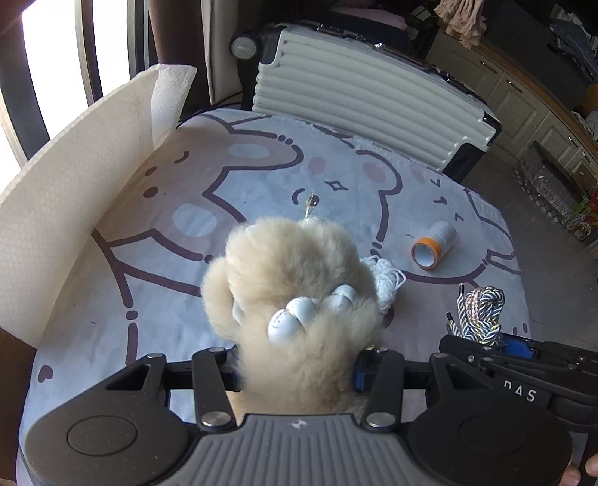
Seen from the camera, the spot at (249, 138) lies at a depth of 440 mm.
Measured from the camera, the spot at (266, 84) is 431 mm away.
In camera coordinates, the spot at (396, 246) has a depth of 382 mm.
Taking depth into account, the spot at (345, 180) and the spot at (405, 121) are 187 mm apart.
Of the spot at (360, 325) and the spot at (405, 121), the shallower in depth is the spot at (360, 325).
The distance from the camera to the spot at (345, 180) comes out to 430 mm.
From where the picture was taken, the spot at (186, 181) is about 370 mm away.
